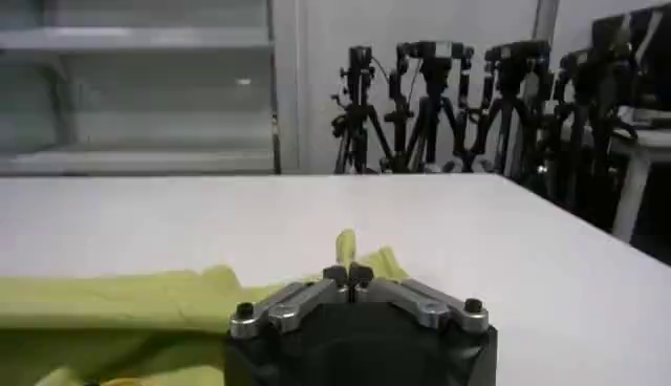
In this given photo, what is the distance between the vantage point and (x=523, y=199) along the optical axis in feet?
1.62

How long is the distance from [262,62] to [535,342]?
1381 mm

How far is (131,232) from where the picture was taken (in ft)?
1.32

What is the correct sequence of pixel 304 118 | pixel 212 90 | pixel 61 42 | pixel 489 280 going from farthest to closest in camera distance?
pixel 304 118
pixel 212 90
pixel 61 42
pixel 489 280

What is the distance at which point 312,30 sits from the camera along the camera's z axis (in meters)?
1.52

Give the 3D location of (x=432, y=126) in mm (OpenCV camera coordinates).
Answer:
(330, -260, 1233)

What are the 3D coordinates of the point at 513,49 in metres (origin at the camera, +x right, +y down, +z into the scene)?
(0.575, -0.496, 1.141)

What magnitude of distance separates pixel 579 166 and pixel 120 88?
1.76m

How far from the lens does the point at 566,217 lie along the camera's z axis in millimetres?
430

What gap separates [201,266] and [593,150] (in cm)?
127.9

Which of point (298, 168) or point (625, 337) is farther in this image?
point (298, 168)

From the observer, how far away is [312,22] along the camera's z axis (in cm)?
150.8

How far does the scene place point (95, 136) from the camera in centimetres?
143.8

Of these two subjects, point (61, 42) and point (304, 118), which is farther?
point (304, 118)

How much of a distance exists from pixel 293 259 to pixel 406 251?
0.11 m

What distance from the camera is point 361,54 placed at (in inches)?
40.79

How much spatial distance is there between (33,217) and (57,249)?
0.461 ft

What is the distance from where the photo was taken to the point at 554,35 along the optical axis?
1.54 m

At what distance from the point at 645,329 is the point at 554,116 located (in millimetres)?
1282

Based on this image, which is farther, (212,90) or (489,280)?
(212,90)

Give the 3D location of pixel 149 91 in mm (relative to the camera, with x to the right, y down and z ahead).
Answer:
(-772, -436, 1396)

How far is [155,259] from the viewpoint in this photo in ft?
1.10

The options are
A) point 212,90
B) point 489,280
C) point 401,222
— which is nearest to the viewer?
point 489,280
